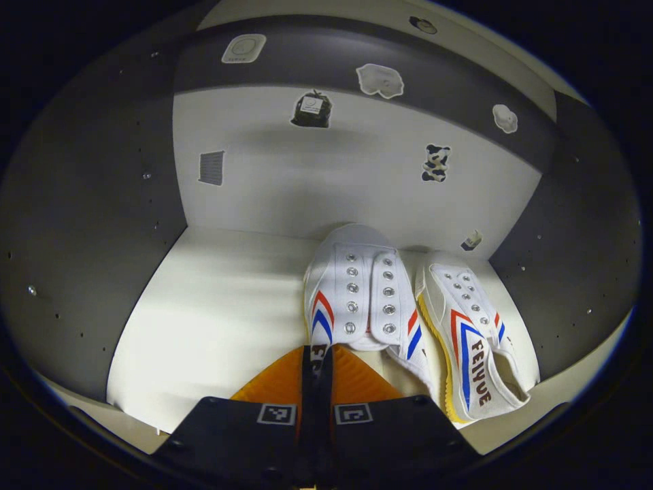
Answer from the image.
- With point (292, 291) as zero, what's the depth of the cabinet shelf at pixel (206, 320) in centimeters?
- My estimate is -4.6 centimetres.
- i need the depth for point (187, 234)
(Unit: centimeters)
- 25.2 centimetres.
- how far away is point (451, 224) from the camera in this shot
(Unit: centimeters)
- Roughly 27.2 centimetres from the viewpoint.
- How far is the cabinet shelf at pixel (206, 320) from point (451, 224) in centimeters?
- Around 32.7 centimetres, point to point.
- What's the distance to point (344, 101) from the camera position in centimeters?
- 16.8 centimetres or so.
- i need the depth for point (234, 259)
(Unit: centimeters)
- About 23.5 centimetres.
